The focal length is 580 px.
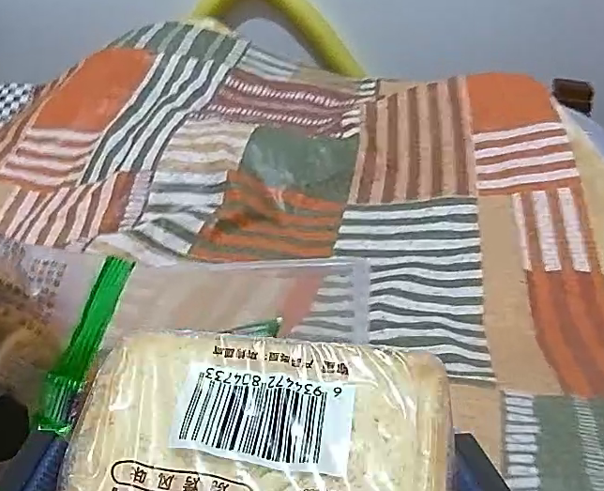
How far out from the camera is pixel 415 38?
1.458 meters

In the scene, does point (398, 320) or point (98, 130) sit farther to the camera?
point (98, 130)

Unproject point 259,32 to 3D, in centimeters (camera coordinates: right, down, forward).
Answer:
(-10.5, -57.3, 148.5)

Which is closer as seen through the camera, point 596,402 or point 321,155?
point 596,402

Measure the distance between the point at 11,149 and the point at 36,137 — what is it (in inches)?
1.34

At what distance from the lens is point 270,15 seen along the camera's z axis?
145.4cm

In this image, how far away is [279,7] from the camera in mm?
1434

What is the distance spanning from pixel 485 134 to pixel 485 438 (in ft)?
1.359

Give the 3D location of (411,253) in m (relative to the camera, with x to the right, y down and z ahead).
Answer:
(0.088, 0.006, 0.465)

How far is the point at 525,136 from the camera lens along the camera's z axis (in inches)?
21.82

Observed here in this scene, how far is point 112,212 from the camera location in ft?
1.756

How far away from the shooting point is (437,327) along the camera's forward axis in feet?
1.226

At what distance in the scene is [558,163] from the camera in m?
0.513

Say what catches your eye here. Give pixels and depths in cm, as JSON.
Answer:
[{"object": "wrapped toast pack", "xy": [265, 471], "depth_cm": 9.8}]

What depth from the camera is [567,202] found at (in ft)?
1.561

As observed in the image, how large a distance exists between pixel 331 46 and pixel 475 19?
1.287ft

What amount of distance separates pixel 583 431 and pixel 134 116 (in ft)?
1.963

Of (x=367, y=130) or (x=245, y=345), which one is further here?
(x=367, y=130)
